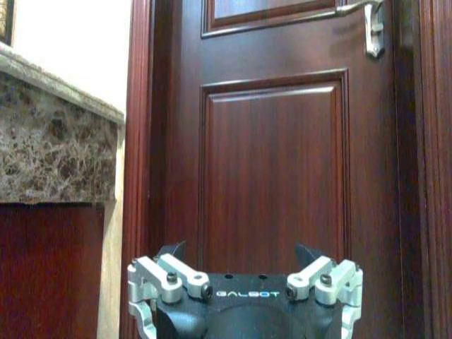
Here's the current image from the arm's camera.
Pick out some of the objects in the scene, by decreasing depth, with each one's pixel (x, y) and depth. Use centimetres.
brown wooden door: [276, 129], 71.4 cm
marble counter: [58, 142], 53.2 cm

